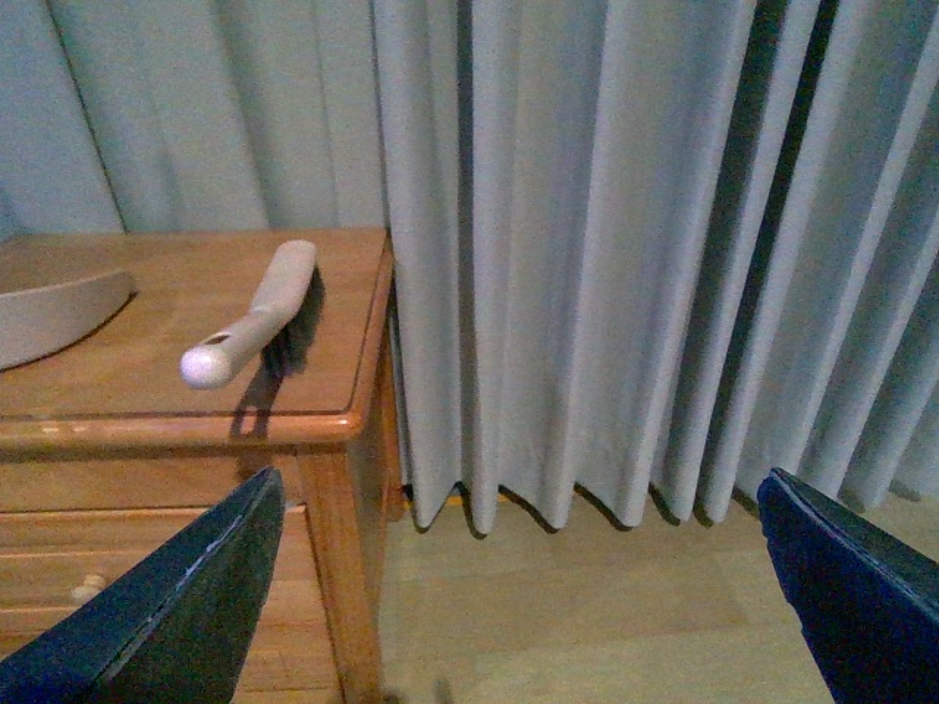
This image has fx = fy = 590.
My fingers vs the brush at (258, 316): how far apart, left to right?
15.0 cm to the left.

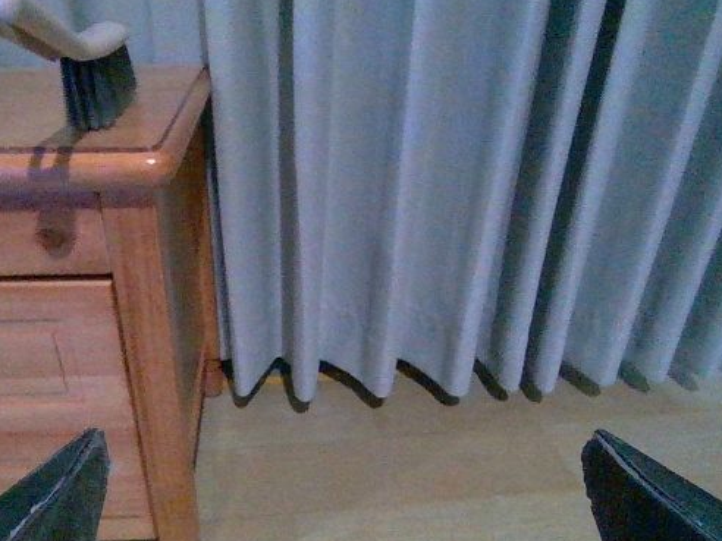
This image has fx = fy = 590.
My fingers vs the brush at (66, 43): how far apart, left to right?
16.3 cm to the left.

